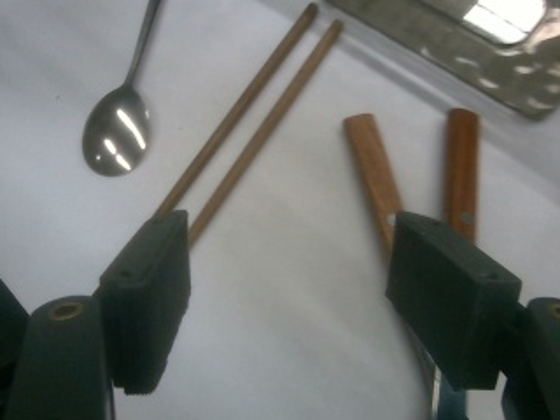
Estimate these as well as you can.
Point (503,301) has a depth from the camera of 71 mm.
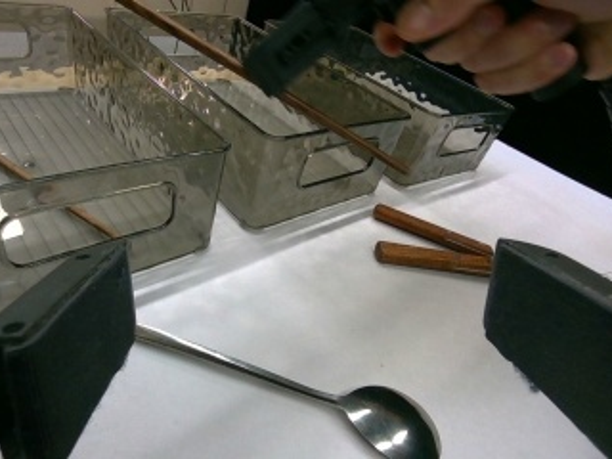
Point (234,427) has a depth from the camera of 184 mm.
